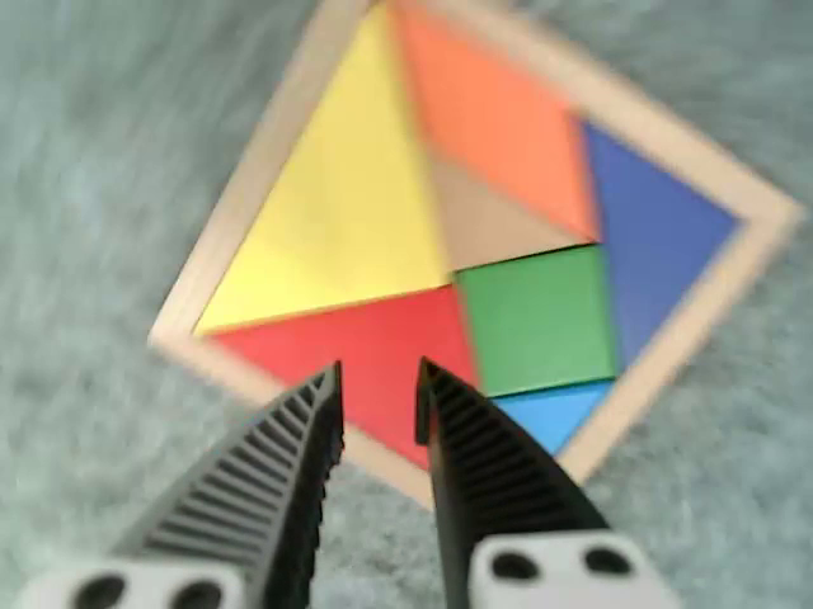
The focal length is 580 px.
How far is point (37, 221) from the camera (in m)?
0.155
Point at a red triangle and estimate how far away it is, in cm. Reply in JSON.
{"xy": [369, 349], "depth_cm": 14.8}
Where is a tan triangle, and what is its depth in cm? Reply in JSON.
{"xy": [489, 222], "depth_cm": 13.5}
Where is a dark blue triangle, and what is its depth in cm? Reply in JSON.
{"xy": [648, 235], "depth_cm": 13.6}
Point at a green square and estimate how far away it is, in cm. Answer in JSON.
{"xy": [540, 317], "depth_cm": 14.1}
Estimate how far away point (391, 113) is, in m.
0.129
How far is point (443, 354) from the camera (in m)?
0.147
